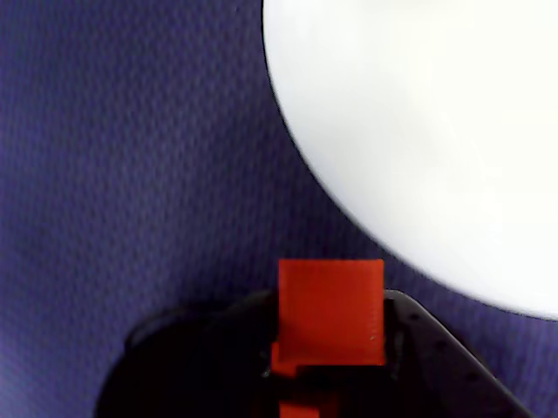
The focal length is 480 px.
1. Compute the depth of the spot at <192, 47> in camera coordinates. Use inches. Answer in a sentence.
The camera is separated from the spot at <192, 47> by 7.8 inches.
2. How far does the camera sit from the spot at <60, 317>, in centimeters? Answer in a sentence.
The distance between the lens and the spot at <60, 317> is 20.9 centimeters.
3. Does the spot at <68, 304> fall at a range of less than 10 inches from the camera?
yes
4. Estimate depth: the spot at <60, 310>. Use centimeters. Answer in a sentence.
From the viewpoint of this photo, the spot at <60, 310> is 20.9 centimeters away.
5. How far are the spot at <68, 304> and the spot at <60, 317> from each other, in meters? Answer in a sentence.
The Euclidean distance from the spot at <68, 304> to the spot at <60, 317> measures 0.010 meters.
